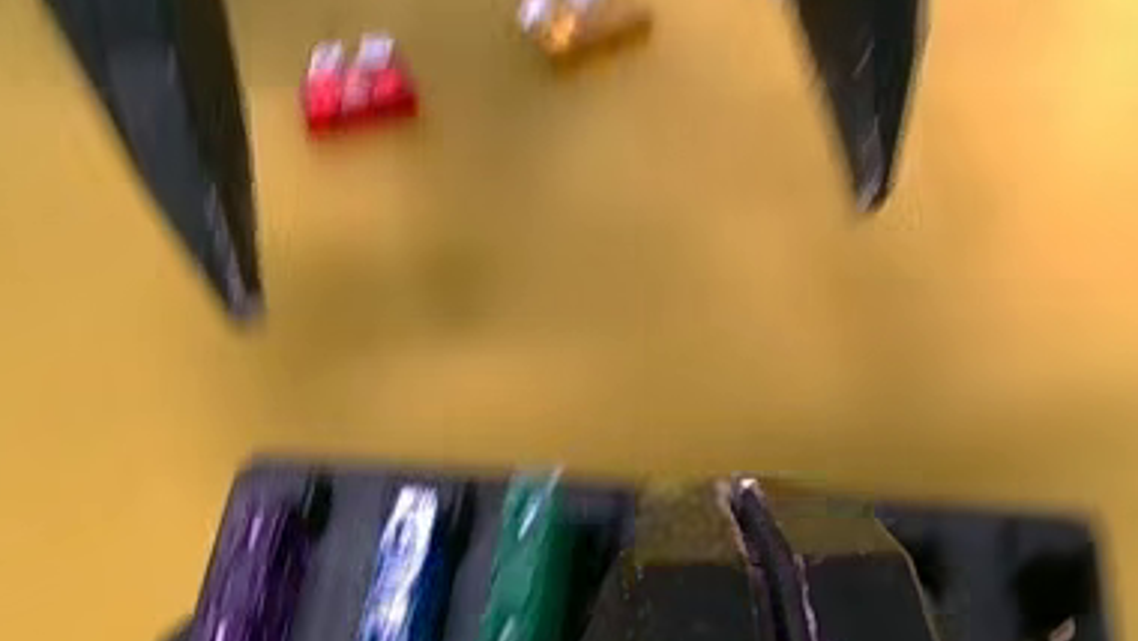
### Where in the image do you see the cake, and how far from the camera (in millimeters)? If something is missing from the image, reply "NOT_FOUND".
NOT_FOUND

### Locate a red fuse and estimate the distance from the camera (millimeters). If something is missing from the image, reply "NOT_FOUND".
(x=357, y=79), 194 mm

### Locate the amber fuse with one point. If something is missing from the image, reply "NOT_FOUND".
(x=579, y=13)

